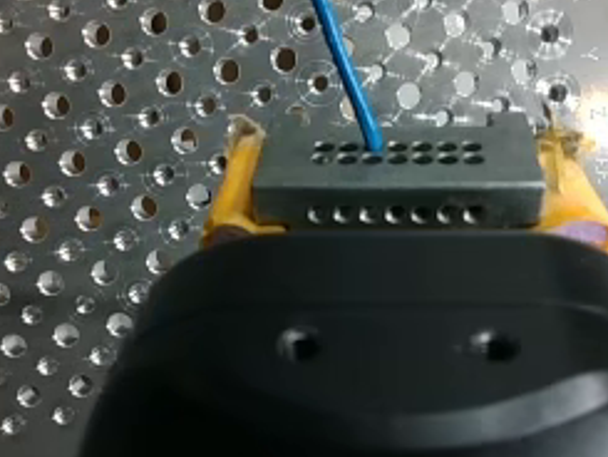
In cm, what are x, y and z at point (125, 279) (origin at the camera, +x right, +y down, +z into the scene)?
(-6.4, 1.9, 27.6)

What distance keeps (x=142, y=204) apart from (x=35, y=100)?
0.049 meters

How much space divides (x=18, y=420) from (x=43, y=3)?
0.151 meters

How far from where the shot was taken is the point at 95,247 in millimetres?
275

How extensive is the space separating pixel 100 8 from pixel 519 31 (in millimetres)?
142

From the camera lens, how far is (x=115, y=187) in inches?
10.69

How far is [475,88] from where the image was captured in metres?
0.255

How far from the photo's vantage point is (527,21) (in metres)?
0.250

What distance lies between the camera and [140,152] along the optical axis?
0.269m

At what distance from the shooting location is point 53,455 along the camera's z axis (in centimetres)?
29.0

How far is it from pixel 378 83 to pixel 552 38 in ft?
0.200

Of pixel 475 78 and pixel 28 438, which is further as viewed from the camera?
pixel 28 438

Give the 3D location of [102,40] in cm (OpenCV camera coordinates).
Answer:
(-6.8, -6.3, 26.2)

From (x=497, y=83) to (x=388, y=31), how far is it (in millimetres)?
42

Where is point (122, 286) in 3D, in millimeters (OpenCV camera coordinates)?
(-65, 21, 277)

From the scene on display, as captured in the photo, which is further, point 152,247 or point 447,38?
point 152,247

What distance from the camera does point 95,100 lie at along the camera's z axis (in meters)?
0.266

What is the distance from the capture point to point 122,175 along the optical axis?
269mm

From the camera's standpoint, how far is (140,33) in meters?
0.260

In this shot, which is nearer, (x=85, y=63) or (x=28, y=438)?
(x=85, y=63)
